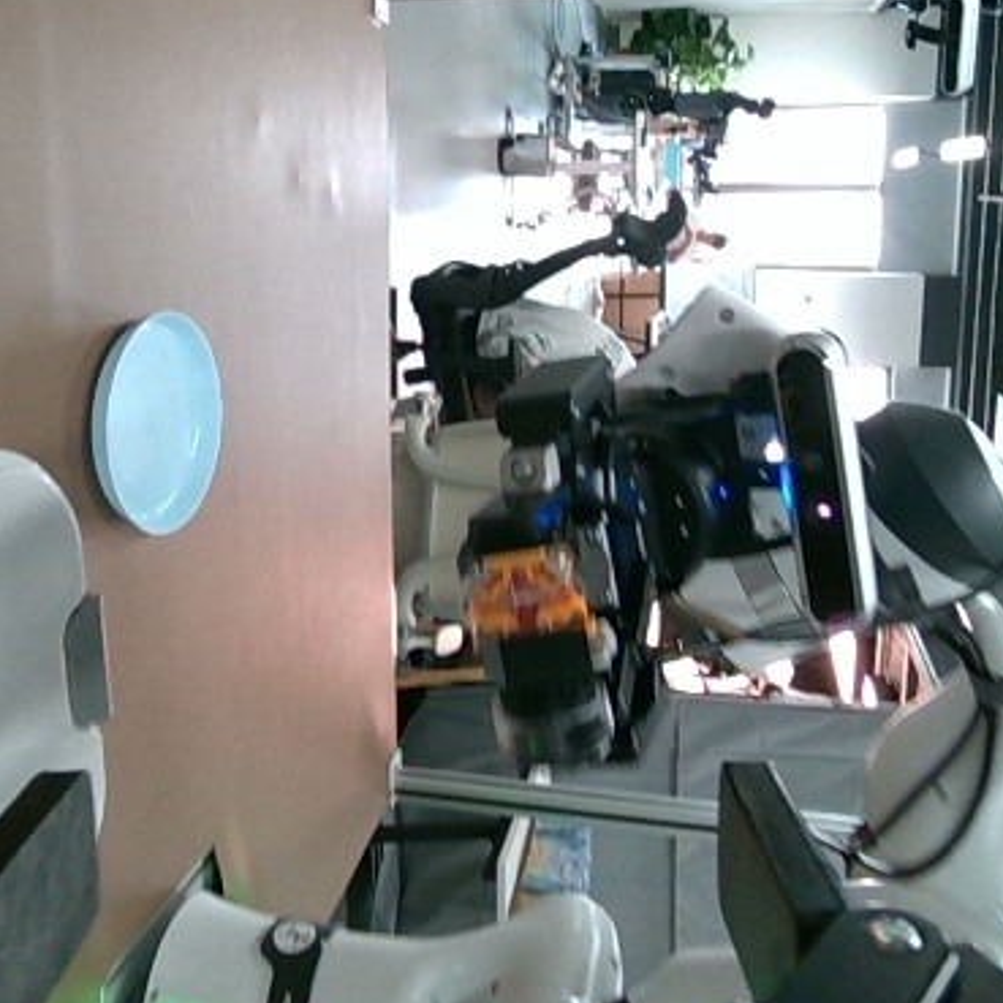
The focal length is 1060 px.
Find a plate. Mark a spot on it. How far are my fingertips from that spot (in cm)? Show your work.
Where the fingertips would meet: at (415, 788), depth ≈ 16.4 cm
Plate: at (156, 403), depth ≈ 89.0 cm
Forward = object depth - fingertip depth = 89.0 - 16.4 = 72.6 cm
Right of the fingertips ≈ -26.4 cm
Down from the fingertips ≈ -5.0 cm
Total distance = sqrt(forward^2 + right^2 + down^2) = sqrt(72.6^2 + (-26.4)^2 + (-5.0)^2) = 77.4 cm
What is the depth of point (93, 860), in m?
0.15
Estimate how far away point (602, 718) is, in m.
0.32
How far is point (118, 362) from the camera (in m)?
0.82
